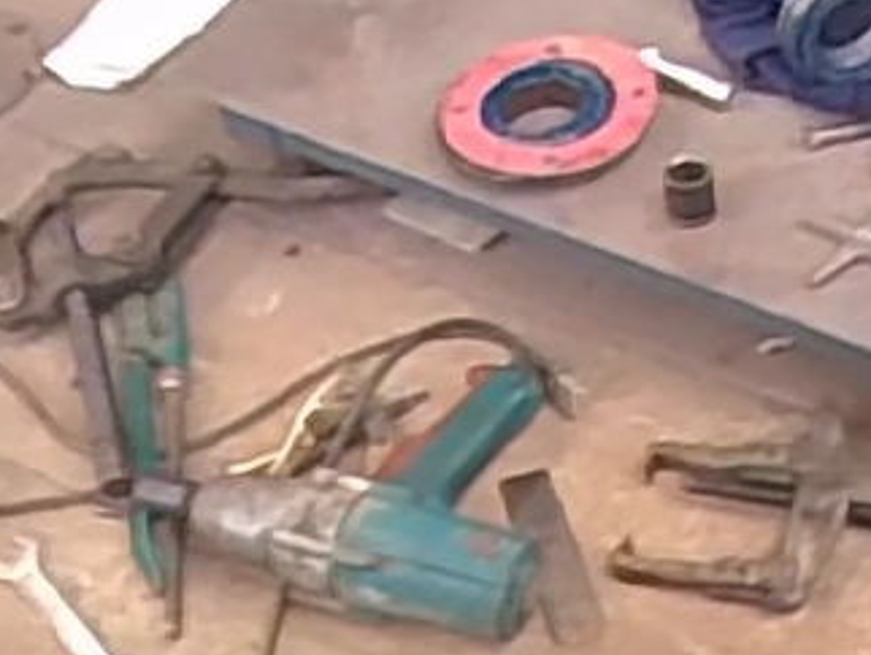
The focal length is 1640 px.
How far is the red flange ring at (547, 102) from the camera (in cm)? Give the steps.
Endpoints: (436, 115), (658, 106)
Actual span ≈ 16.2 cm
Span in pixels = √((658 - 436)² + (115 - 106)²) = 222 px
Depth = focal length · actual span / span in pixels = 1640 · 16.2 / 222 = 119.7 cm
